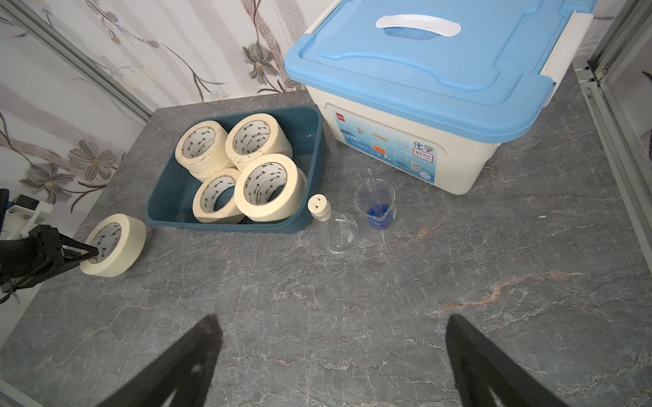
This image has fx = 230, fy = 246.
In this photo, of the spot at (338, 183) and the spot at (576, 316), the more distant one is the spot at (338, 183).
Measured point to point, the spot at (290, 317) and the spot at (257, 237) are 0.15 m apart.
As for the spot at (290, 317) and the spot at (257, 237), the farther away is the spot at (257, 237).
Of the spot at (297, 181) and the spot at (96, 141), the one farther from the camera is the spot at (96, 141).
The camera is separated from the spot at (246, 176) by 0.41 m.
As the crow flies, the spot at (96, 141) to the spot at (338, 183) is 0.78 m.
